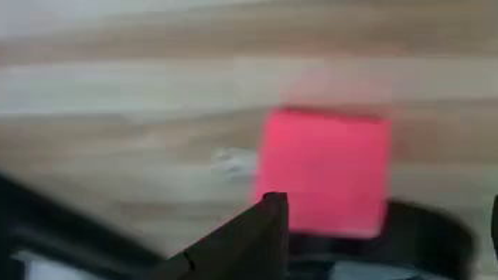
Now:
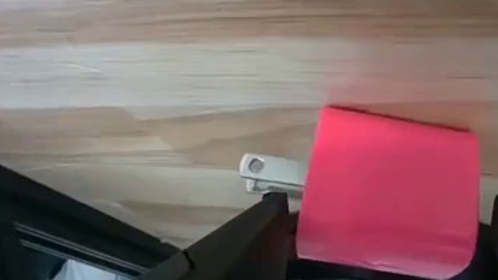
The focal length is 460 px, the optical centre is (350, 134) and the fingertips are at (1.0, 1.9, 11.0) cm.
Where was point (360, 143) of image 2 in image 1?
[301, 135]
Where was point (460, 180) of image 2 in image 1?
[374, 160]
